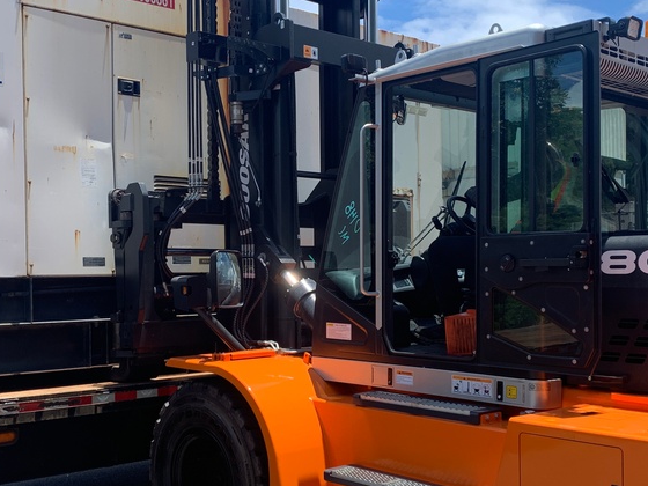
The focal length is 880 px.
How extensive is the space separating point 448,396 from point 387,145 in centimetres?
133

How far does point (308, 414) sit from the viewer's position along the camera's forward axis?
193 inches

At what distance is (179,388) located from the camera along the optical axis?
219 inches

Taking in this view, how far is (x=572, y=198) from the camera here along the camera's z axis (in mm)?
3798

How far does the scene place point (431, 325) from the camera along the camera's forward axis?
15.5ft

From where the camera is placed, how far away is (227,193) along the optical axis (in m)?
6.97

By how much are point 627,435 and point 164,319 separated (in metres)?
3.83

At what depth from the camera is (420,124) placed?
4748mm

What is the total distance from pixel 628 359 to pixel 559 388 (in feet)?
1.05

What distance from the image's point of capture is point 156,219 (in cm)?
636

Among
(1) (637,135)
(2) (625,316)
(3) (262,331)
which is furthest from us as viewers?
(3) (262,331)

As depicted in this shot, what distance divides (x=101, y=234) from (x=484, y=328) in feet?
11.4

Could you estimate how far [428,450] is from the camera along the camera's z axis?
4.27 meters

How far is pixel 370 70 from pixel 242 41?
0.92 meters

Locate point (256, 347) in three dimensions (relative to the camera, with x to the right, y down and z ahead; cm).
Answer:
(-46, 72, 603)

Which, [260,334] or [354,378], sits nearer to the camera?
[354,378]

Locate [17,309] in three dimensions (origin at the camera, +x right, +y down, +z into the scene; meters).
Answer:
(-2.14, 0.46, 6.13)

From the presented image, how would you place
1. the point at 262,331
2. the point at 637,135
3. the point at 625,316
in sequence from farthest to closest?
the point at 262,331 → the point at 637,135 → the point at 625,316

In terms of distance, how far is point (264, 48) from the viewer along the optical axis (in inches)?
238

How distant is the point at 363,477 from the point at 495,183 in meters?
1.61

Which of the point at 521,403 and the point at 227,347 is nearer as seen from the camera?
the point at 521,403

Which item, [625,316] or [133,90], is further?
[133,90]

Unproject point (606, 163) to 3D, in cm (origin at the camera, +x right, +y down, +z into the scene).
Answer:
(137, -38, 432)
